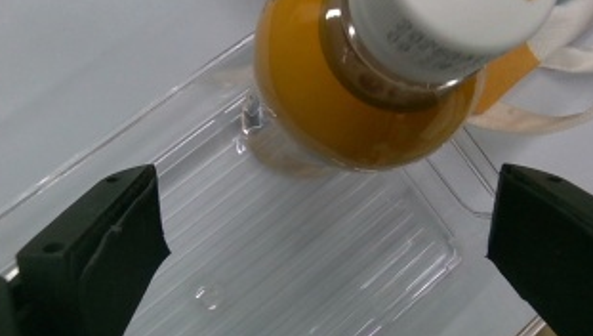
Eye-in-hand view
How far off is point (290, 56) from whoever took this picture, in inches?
Around 3.6 in
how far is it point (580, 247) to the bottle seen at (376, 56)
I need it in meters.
Around 0.049 m
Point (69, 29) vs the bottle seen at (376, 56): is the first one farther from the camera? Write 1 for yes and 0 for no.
1
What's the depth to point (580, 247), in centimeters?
Around 7.4 cm
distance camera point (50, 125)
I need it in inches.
Around 8.2 in
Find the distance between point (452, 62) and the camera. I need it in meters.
Around 0.066 m
